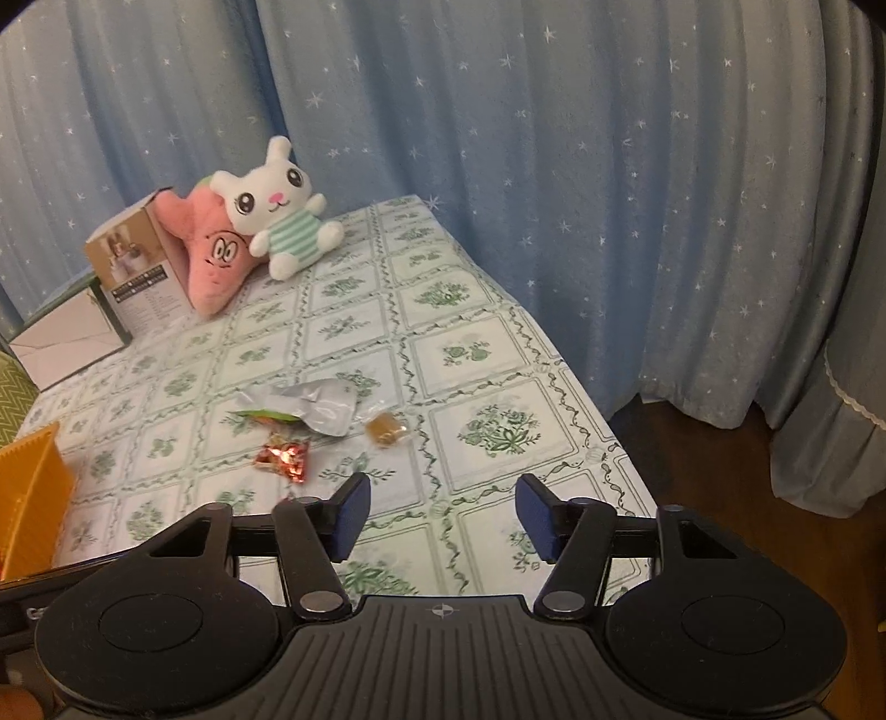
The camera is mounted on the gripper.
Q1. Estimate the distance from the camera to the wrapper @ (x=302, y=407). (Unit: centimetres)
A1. 30.5cm

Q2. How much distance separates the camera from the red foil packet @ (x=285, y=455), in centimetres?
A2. 27.9cm

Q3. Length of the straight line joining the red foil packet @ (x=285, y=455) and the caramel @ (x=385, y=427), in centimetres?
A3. 7.5cm

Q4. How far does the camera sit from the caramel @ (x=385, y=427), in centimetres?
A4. 28.8cm

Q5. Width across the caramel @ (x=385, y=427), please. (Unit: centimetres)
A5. 2.5cm

